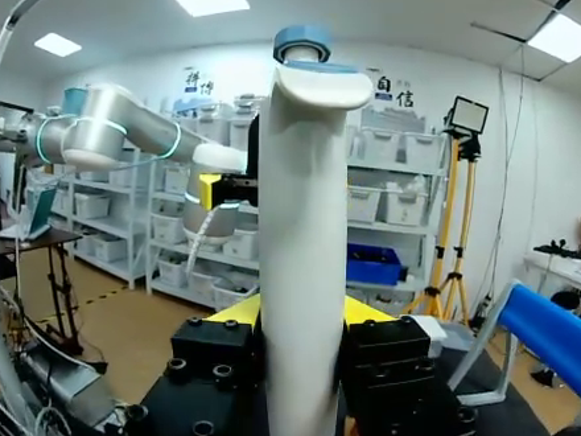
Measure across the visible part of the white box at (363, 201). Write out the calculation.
Physical size ≈ 22.3 cm
Edge pixels: (361, 221), (365, 188)
Size in the image = sqrt((365 - 361)^2 + (221 - 188)^2) = 33 px
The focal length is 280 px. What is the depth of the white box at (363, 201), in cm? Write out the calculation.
Depth = focal length * physical size / size in the image = 280 * 22.3 / 33 = 189.2 cm
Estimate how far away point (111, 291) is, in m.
2.029
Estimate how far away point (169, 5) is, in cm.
187.7
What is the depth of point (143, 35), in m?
2.351
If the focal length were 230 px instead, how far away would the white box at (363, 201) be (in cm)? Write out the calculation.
Depth = focal length * physical size / size in the image = 230 * 22.3 / 33 = 155.4 cm
